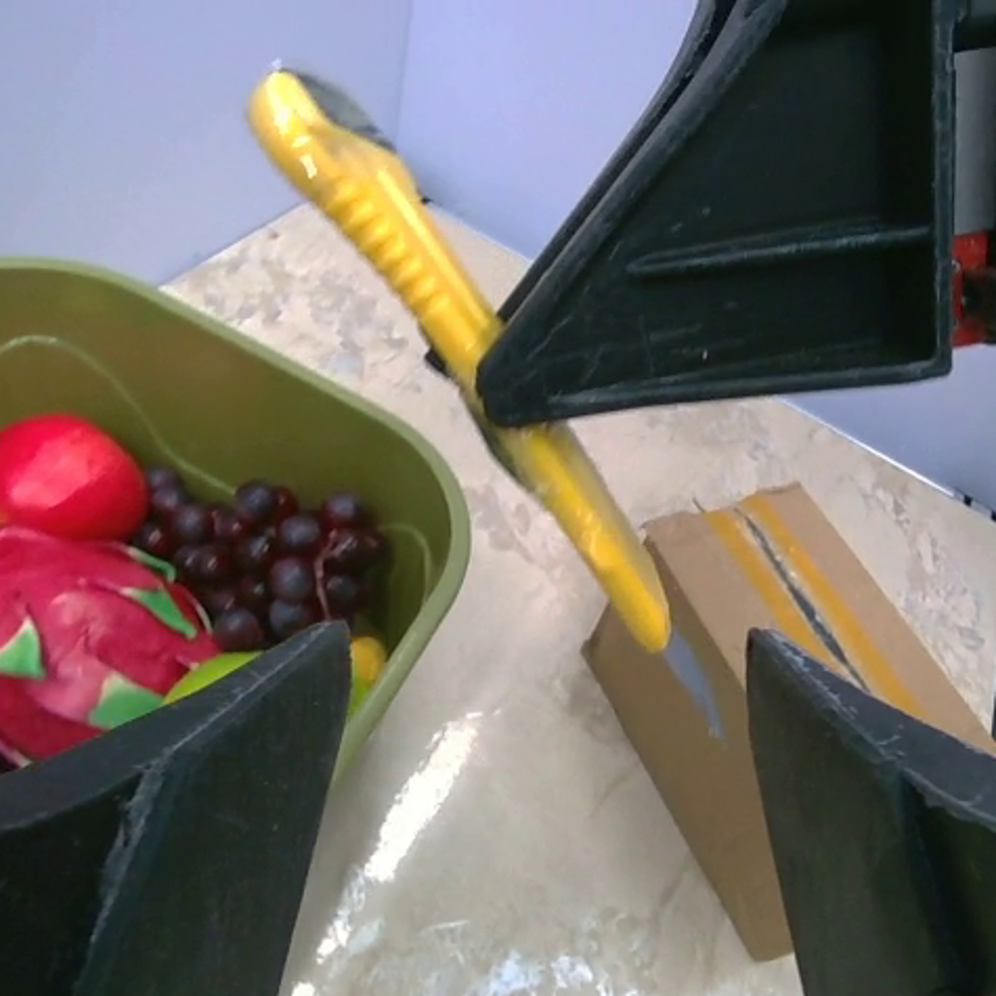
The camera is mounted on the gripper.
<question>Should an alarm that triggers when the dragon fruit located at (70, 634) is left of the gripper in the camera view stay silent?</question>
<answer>no</answer>
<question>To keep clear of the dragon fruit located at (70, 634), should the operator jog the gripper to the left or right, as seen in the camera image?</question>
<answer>right</answer>
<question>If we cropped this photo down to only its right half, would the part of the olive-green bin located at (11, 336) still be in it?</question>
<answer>no</answer>
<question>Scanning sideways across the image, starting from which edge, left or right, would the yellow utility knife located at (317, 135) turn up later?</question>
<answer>right</answer>
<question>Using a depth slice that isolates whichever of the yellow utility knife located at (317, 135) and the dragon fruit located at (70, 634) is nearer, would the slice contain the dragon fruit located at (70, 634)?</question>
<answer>no</answer>
